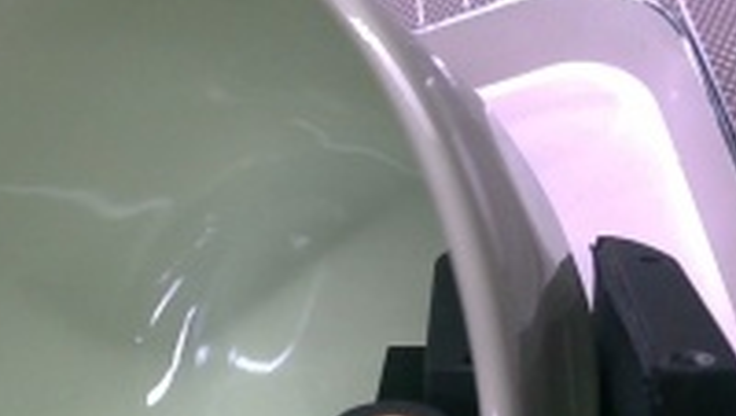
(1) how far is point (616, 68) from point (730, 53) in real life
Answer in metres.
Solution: 0.026 m
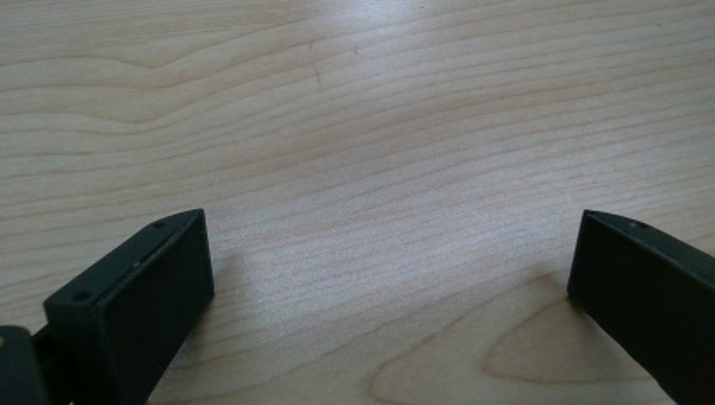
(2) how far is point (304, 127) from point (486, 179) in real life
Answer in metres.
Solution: 0.060 m
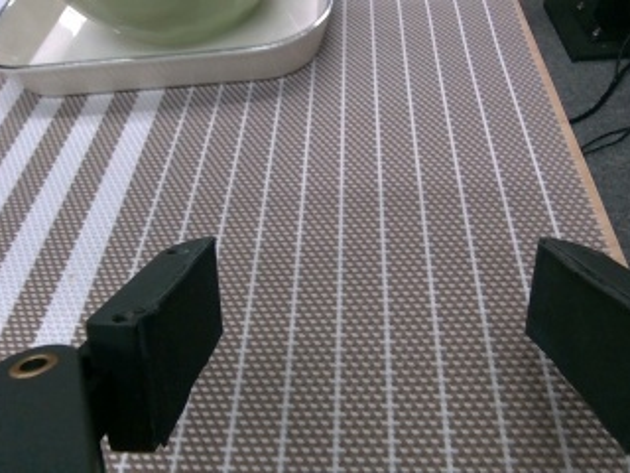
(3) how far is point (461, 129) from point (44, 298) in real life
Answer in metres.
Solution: 0.148 m
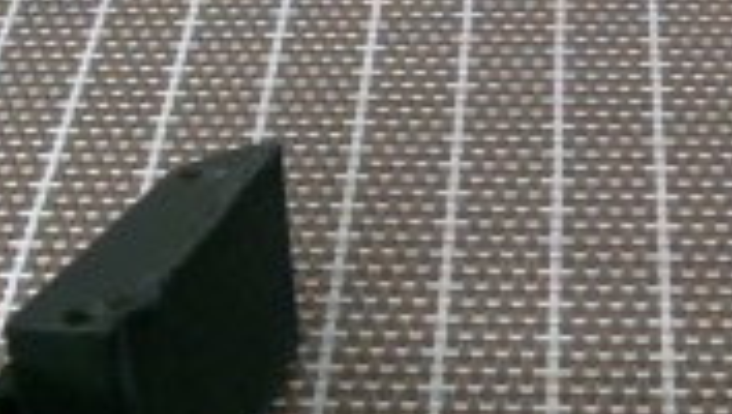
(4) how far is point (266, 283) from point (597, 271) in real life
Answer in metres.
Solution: 0.040 m
